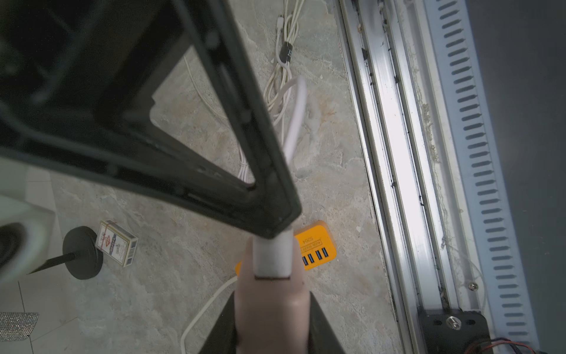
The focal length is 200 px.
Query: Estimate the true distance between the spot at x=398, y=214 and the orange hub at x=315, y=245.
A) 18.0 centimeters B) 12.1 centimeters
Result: B
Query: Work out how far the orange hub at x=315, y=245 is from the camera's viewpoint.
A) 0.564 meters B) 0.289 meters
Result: B
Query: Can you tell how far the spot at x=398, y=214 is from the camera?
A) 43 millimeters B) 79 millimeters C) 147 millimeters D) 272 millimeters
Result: D
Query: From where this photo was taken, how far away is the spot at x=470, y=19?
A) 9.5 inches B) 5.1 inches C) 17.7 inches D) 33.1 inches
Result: A
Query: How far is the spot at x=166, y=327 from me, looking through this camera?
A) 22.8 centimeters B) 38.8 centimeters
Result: B
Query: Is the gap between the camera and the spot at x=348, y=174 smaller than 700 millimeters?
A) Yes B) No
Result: A
